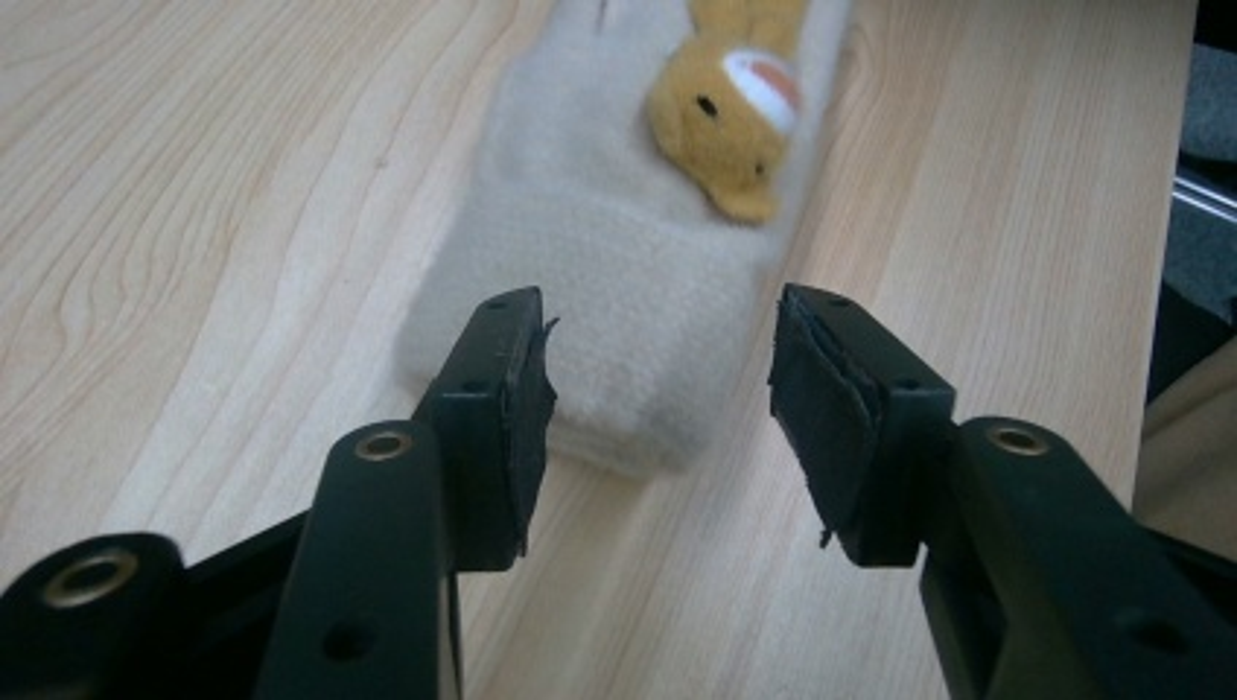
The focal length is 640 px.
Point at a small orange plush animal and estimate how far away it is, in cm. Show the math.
Position in the image: (724, 106)
Opposite edges: (653, 83), (795, 116)
Span in the image = sqrt((795 - 653)^2 + (116 - 83)^2) = 146 px
True span ≈ 3.4 cm
Distance from the camera = focal length * true span / span in the image = 640 * 3.4 / 146 = 14.9 cm
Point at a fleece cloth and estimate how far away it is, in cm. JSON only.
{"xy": [584, 223], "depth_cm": 15.6}
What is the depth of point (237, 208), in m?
0.185
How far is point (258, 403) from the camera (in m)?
0.164
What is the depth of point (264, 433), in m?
0.161
